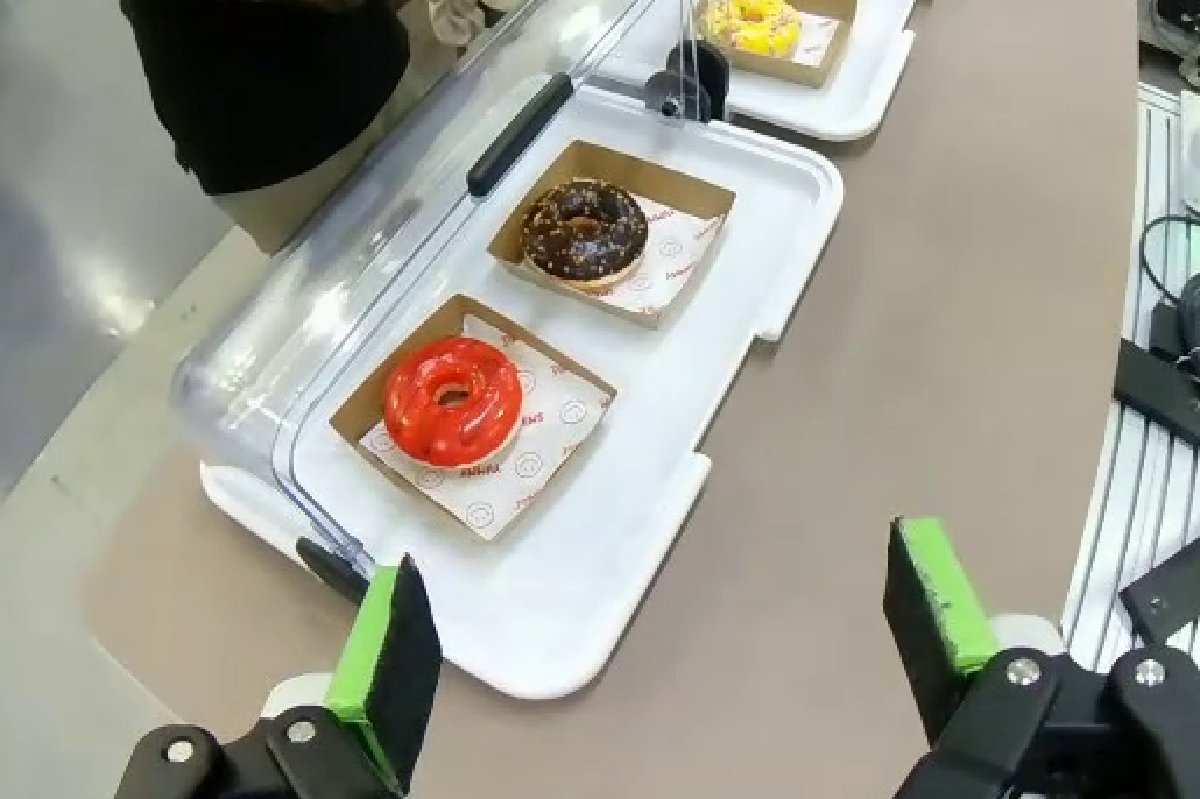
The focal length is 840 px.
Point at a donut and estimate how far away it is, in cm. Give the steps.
Pixel: (455, 392)
Edge pixels: (385, 402), (520, 402)
Span in the image = 520 − 385 = 135 px
Real span ≈ 8.7 cm
Distance from the camera = focal length × real span / span in the image = 840 × 8.7 / 135 = 54.1 cm
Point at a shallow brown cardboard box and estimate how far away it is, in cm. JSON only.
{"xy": [700, 196], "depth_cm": 63.9}
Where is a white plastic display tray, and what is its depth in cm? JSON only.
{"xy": [532, 604], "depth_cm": 47.8}
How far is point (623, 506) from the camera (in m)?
0.510
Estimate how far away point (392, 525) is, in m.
0.511
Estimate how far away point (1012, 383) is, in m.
0.541
